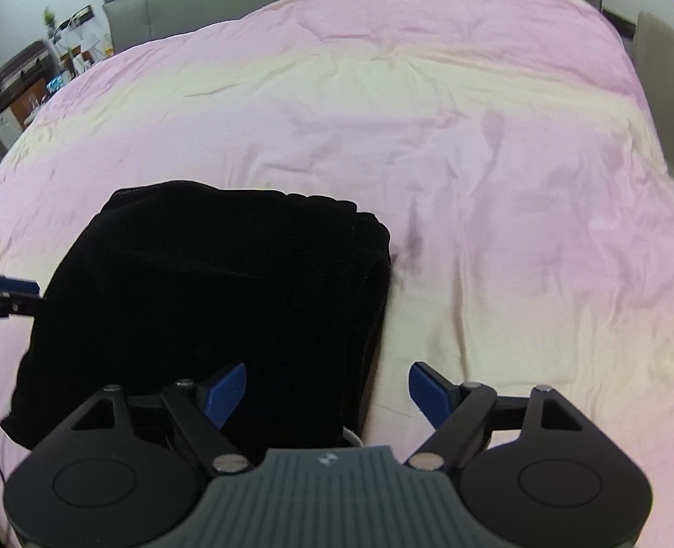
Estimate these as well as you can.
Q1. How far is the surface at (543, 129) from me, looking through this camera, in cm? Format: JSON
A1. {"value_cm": 33.3}

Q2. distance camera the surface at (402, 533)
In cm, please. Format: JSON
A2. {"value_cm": 3.7}

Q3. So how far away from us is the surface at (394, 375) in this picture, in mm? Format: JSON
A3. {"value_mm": 228}

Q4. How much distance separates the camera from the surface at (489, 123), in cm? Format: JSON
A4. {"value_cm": 36.2}

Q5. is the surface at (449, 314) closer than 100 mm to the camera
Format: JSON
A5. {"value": false}

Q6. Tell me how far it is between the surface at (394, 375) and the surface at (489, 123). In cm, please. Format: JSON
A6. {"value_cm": 33.8}

